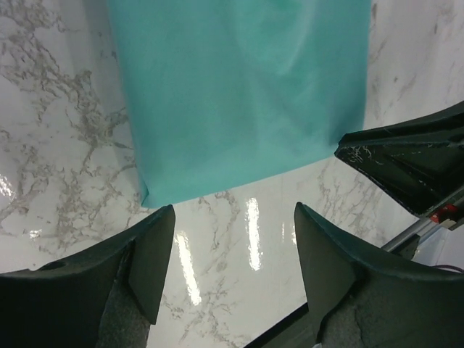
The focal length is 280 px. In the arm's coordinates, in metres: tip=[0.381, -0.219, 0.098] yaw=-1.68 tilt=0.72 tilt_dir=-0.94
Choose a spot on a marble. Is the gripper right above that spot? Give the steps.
Marble: pixel (69, 196)
Where the gripper would land: (175, 164)
Gap right in the image ≈ -0.071 m
Gap up in the image ≈ -0.005 m
Image right, in the arm's axes = (cos(yaw), sin(yaw)) = (cos(-1.68), sin(-1.68)) = (-0.109, -0.994)
Image up, in the arm's axes = (-sin(yaw), cos(yaw)) = (0.994, -0.109)
Move = gap right · image right + gap up · image up = -0.071 · (-0.109, -0.994) + (-0.005) · (0.994, -0.109) = (0.003, 0.071) m
New position = tip + move = (0.381, -0.219) + (0.003, 0.071) = (0.384, -0.148) m
Distance to move = √(0.003² + 0.071²) = 0.071 m
Lined up (within 0.02 m)? 0.071 ≥ 0.02, so no
